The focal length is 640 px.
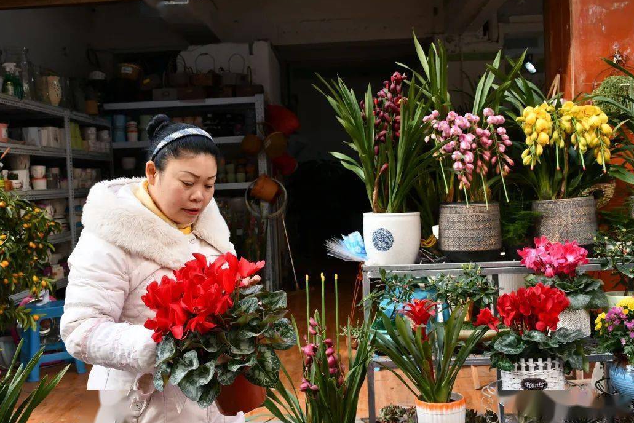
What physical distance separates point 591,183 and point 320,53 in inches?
302

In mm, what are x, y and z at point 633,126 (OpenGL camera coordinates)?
(1213, 326, -2448)

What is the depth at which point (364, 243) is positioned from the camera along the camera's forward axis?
2358 mm

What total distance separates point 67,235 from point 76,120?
3.92 ft

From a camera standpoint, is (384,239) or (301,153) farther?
(301,153)

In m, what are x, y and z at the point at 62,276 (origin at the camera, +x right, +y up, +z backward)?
(-2.10, -0.54, -5.29)

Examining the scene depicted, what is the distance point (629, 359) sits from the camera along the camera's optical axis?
6.36ft

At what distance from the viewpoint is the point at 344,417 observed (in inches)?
60.2

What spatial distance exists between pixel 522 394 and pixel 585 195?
0.96 metres

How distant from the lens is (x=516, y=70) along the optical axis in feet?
7.37

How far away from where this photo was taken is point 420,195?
247cm

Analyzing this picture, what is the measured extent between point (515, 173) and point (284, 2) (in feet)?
20.5

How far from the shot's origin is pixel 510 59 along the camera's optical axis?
241 centimetres

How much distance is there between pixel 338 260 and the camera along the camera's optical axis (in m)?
11.2

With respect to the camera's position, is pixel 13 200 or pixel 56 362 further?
pixel 56 362

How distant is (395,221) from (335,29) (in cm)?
629

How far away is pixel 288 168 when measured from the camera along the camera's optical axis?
7.36m

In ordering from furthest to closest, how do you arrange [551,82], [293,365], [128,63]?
[128,63] → [293,365] → [551,82]

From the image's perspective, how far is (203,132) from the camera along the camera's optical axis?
5.22 ft

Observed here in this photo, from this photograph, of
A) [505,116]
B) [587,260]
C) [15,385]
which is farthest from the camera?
[505,116]

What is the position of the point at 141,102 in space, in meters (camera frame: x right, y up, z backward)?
(-1.89, 1.17, -6.87)

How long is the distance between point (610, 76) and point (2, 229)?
328 cm

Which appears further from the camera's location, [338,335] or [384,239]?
[384,239]
